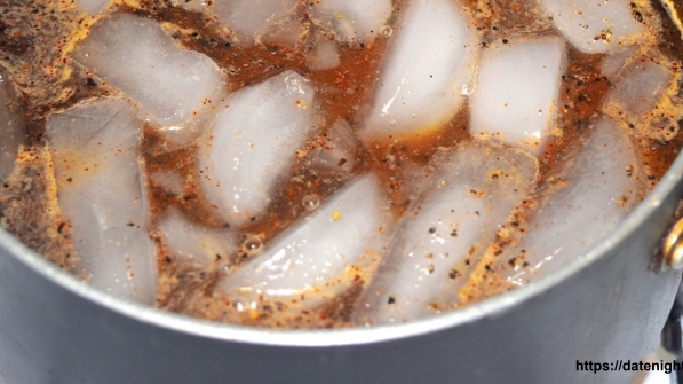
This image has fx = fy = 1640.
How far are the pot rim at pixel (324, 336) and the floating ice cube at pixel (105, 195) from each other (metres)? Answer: 0.092 metres
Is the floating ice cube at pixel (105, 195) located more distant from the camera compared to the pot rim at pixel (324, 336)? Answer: yes
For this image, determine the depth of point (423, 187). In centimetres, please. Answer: 42.5 centimetres
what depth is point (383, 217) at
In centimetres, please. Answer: 42.0 centimetres
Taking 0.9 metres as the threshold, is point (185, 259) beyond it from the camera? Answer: no
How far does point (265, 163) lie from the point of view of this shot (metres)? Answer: 0.429 metres
